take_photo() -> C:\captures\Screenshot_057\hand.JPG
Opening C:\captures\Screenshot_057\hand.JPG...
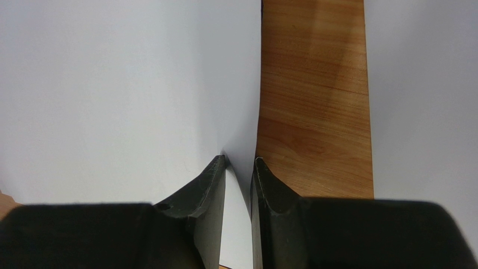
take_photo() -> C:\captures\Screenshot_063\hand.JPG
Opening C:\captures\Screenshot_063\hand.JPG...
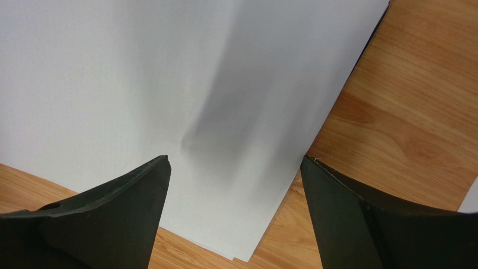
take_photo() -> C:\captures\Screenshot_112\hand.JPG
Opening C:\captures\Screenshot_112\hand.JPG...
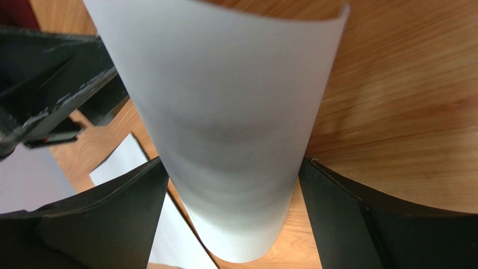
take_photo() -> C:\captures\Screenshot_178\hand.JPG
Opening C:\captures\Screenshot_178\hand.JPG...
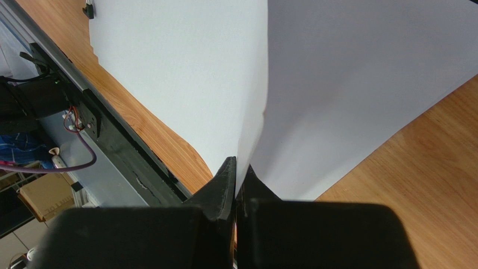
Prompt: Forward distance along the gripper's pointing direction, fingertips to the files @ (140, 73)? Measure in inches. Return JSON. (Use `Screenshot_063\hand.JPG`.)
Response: {"answer_in": 1.6}

